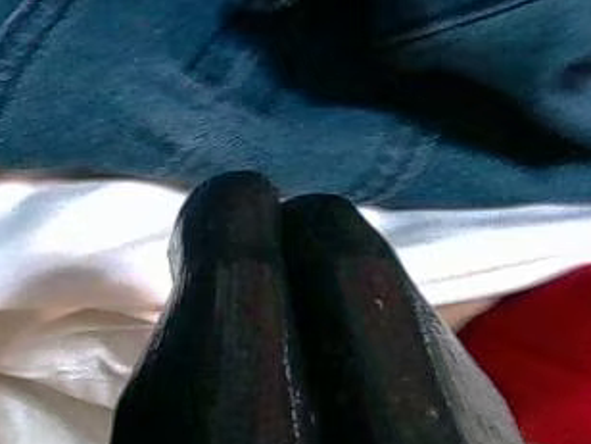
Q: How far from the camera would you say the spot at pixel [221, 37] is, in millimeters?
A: Depth: 180mm.
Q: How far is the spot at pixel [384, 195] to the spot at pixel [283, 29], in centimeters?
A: The distance is about 4.6cm.
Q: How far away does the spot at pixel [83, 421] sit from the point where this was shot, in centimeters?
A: Its depth is about 21.5cm.
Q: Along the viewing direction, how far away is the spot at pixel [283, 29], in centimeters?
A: Maybe 18.6cm.
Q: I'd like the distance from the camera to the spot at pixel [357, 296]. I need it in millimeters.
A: The spot at pixel [357, 296] sits about 72mm away.
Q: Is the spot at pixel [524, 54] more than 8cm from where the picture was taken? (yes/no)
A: Yes.
